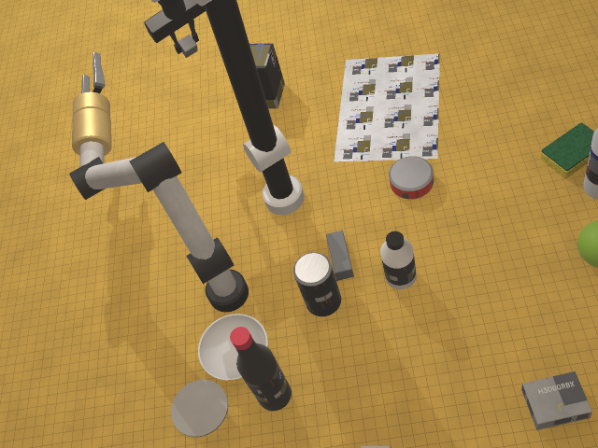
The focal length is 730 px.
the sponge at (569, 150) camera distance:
1.39 metres
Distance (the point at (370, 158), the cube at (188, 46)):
0.43 metres
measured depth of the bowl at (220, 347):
1.32 metres
